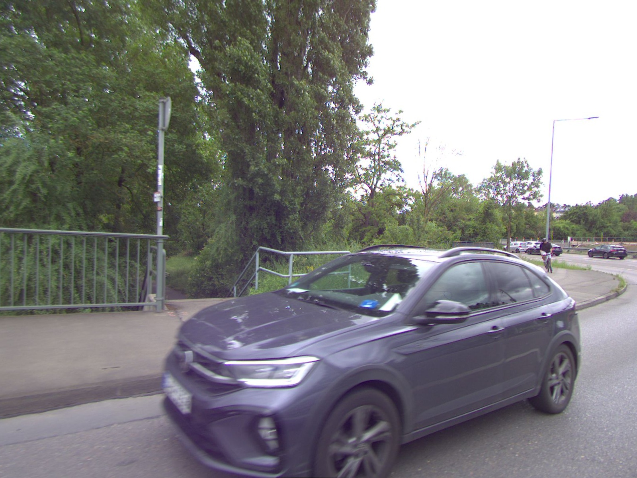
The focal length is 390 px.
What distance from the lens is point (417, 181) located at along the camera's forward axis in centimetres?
2646

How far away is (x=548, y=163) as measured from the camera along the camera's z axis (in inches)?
1273

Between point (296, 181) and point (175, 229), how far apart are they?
491cm

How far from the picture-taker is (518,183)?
39.3m

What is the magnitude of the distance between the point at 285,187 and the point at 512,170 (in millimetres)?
33034

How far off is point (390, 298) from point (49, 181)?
7377 millimetres

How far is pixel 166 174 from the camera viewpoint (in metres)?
13.8

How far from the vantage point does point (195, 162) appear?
40.9 feet

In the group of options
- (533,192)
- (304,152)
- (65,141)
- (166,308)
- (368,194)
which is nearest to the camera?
(166,308)

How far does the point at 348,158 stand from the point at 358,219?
20.2 meters

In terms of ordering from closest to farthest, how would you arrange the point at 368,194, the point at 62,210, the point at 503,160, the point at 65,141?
the point at 65,141 < the point at 62,210 < the point at 368,194 < the point at 503,160

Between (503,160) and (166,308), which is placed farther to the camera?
(503,160)

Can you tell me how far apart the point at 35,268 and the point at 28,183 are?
1.46 m

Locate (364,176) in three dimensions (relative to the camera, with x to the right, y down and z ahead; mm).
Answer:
(3238, -4288, 28218)

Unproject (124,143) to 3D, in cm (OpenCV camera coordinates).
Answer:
(-412, -194, 816)

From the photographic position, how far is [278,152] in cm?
1069

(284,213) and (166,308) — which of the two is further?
(284,213)

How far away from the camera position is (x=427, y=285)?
184 inches

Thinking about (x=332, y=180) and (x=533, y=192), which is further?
(x=533, y=192)

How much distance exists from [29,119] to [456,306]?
8372 mm

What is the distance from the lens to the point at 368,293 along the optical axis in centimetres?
354

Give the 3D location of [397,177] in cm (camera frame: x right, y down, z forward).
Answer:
(628, -473, 3166)

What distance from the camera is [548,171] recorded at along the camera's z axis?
32.3 metres
